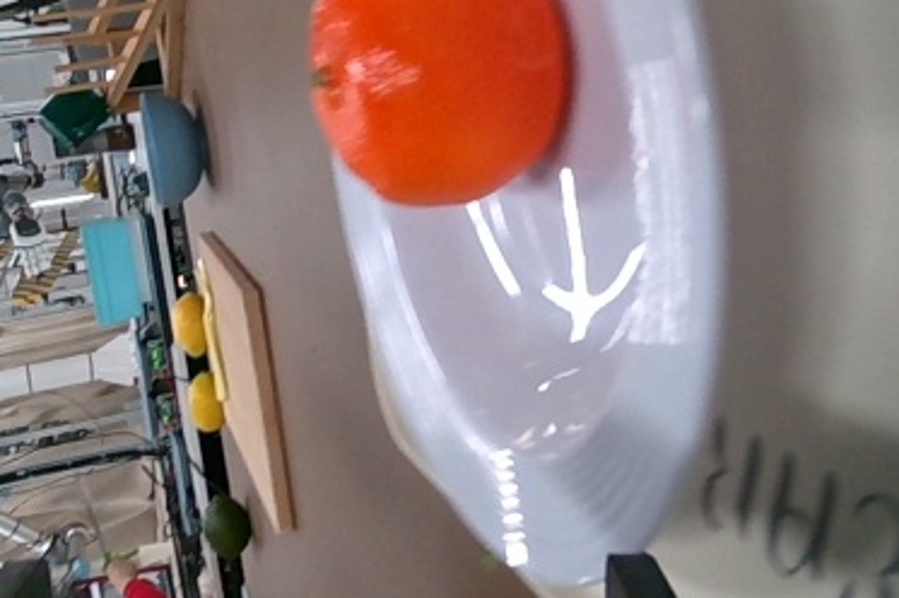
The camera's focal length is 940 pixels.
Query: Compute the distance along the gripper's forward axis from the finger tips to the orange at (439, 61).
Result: 0.07 meters.
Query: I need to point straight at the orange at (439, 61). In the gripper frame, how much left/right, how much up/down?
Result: Right by 0.02 meters, up by 0.09 meters.
